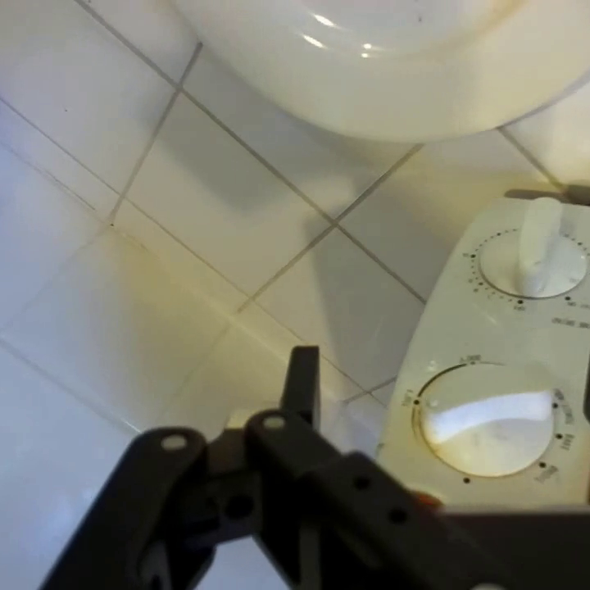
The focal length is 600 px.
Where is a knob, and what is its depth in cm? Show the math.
Position in the image: (484, 406)
Endpoints: (419, 419), (553, 421)
Size in the image = sqrt((553 - 419)**2 + (421 - 419)**2) = 134 px
True size ~ 3.9 cm
Depth = focal length * true size / size in the image = 600 * 3.9 / 134 = 17.5 cm
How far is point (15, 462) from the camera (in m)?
0.352
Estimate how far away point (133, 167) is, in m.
0.384
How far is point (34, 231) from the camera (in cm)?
40.7
